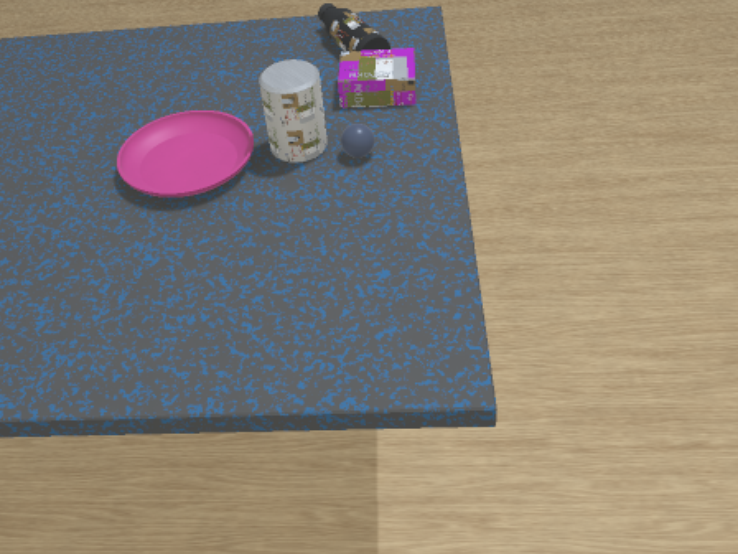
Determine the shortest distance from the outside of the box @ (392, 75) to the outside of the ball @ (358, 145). 0.08 m
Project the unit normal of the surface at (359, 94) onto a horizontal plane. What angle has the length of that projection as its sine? 90°
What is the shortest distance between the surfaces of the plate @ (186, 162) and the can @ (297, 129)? 0.02 m
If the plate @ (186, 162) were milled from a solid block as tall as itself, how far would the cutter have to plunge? 0.02 m
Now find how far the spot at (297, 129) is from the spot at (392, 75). 0.17 m
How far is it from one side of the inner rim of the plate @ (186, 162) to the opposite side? 0.17 m
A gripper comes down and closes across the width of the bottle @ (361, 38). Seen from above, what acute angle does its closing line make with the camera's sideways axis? 25°
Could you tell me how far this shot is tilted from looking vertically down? 45°
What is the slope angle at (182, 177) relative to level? 0°
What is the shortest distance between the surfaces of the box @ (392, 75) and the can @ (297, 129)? 0.06 m
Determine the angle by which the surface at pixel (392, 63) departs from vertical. 90°
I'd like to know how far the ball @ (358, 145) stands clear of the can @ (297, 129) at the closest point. 0.02 m
